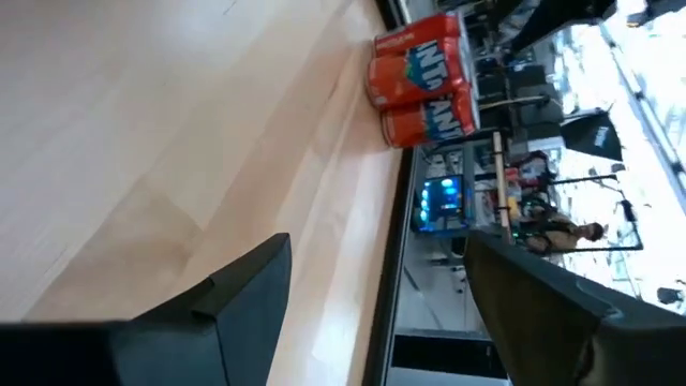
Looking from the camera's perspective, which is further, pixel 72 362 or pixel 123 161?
pixel 123 161

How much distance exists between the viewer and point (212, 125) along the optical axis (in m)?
0.23

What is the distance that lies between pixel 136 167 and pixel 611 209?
4.13 meters

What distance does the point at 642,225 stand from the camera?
10.846 ft

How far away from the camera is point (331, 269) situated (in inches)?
13.37

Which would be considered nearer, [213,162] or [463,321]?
[213,162]

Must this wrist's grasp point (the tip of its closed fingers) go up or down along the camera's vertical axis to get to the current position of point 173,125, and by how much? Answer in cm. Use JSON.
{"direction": "up", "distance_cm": 5.8}

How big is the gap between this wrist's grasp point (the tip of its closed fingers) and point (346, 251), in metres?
0.26

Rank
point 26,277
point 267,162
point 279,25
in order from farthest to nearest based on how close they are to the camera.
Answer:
point 279,25 > point 267,162 > point 26,277

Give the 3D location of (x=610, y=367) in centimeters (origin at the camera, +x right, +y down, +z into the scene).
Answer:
(4.4, 2.7, 5.5)

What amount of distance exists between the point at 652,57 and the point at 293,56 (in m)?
4.93

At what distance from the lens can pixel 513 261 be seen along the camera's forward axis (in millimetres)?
82

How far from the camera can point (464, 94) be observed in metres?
0.45

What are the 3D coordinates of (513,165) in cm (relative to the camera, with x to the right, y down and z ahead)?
(162.0, -26.3, 319.7)

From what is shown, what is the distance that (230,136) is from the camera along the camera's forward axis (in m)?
0.24

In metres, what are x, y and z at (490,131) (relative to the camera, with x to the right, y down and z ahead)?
(1.462, -0.599, 3.329)

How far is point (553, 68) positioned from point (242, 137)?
4.93 meters

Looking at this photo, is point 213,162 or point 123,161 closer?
point 123,161

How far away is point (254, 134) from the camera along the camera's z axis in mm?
262

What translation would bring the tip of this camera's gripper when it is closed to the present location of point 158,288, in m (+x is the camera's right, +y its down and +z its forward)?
(-0.103, 0.031, 0.073)

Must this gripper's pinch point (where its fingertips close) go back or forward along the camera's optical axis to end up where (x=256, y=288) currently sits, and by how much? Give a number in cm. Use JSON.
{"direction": "back", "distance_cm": 3.3}

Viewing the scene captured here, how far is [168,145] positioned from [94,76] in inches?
1.85

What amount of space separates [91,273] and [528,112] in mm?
3686

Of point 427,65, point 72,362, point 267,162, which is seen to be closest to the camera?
point 72,362

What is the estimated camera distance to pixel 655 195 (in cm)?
337.0

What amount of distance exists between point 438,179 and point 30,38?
3.29 m

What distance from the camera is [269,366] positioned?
0.281ft
